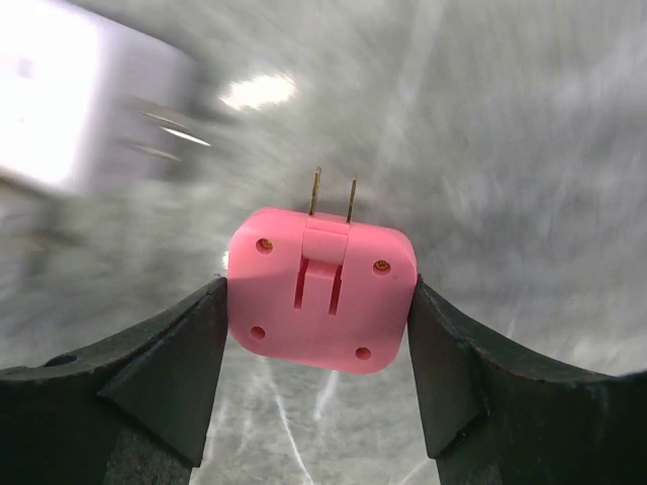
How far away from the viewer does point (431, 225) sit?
17.3 centimetres

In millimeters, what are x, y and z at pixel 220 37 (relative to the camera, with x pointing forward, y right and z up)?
(159, -44, 82)

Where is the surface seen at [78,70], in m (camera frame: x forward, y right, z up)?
(0.112, -0.072, 0.048)

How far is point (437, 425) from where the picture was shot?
102 mm

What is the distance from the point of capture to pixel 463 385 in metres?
0.080

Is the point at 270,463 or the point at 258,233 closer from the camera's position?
the point at 258,233

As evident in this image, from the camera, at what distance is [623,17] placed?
146mm

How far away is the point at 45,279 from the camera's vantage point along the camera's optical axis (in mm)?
197

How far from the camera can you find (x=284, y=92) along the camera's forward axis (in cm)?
16.3

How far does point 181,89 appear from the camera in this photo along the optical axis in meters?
0.166

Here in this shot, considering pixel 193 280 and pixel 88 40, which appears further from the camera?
pixel 193 280

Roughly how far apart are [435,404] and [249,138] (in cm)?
12.5

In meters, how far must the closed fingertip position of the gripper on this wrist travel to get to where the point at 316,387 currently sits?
0.077

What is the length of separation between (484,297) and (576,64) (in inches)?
3.98

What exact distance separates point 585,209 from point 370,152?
94 mm

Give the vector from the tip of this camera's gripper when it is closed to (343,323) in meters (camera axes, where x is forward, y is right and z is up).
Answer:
(-0.010, 0.010, -0.011)

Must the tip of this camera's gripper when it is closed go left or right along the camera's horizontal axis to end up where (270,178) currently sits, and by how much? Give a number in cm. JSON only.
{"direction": "left", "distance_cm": 2.1}

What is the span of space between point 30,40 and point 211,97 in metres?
0.065

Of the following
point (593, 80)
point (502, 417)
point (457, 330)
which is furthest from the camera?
point (593, 80)

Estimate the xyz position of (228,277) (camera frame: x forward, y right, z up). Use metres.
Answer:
(0.139, -0.036, -0.013)

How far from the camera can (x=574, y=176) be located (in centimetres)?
16.2

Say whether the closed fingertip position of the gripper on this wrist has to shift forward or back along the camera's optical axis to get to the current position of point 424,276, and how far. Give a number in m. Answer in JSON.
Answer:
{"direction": "forward", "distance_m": 0.031}

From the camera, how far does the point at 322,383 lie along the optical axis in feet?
0.658

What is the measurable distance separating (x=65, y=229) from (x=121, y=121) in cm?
8.8

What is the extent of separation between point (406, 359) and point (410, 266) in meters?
0.081

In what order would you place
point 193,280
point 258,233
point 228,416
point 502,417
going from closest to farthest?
1. point 502,417
2. point 258,233
3. point 193,280
4. point 228,416

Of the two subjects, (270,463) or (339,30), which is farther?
(270,463)
